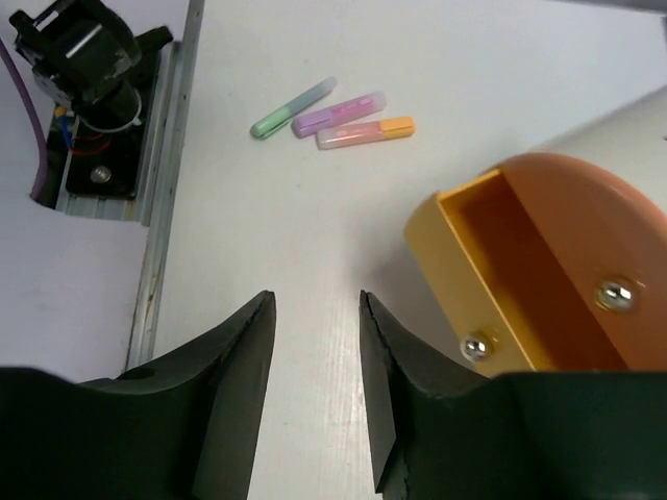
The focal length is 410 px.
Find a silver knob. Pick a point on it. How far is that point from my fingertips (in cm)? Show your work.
Where the fingertips would meet: pixel (316, 301), depth ≈ 14.9 cm
Silver knob: pixel (615, 296), depth ≈ 24.1 cm
Ahead = object depth - fingertip depth = 24.1 - 14.9 = 9.2 cm
Right of the fingertips ≈ 17.4 cm
Down from the fingertips ≈ 0.8 cm
Distance = sqrt(ahead^2 + right^2 + down^2) = sqrt(9.2^2 + 17.4^2 + 0.8^2) = 19.7 cm
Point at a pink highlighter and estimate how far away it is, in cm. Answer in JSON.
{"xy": [346, 111], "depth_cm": 48.4}
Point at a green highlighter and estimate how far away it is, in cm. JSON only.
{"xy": [276, 120], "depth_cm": 46.6}
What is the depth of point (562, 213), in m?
0.263
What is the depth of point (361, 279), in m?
0.445
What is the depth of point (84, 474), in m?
0.042
